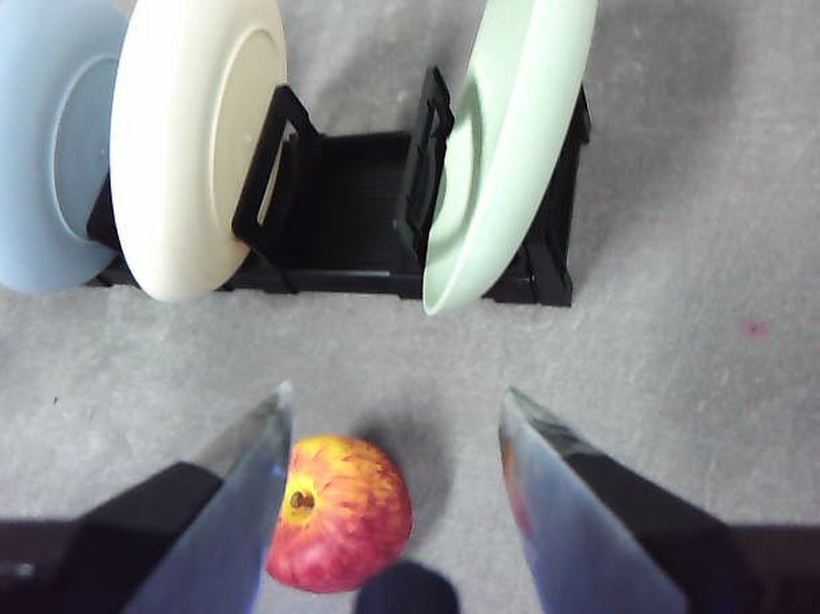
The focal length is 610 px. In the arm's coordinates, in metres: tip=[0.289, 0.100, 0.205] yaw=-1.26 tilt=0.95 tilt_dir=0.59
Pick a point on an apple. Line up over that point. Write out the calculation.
Apple: pixel (337, 511)
Spot straight below the gripper: (537, 535)
Error right in the image ≈ -0.076 m
Error up in the image ≈ 0.005 m
Image right, in the arm's axes = (cos(yaw), sin(yaw)) = (cos(-1.26), sin(-1.26)) = (0.306, -0.952)
Image up, in the arm's axes = (-sin(yaw), cos(yaw)) = (0.952, 0.306)
Move = error right × image right + error up × image up = -0.076 × (0.306, -0.952) + 0.005 × (0.952, 0.306) = (-0.018, 0.074) m
Target = tip + move = (0.289, 0.100) + (-0.018, 0.074) = (0.271, 0.174) m
Distance to move = √((-0.018)² + 0.074²) = 0.076 m
Lined up before moving (within 0.02 m)? 0.076 ≥ 0.02, so no
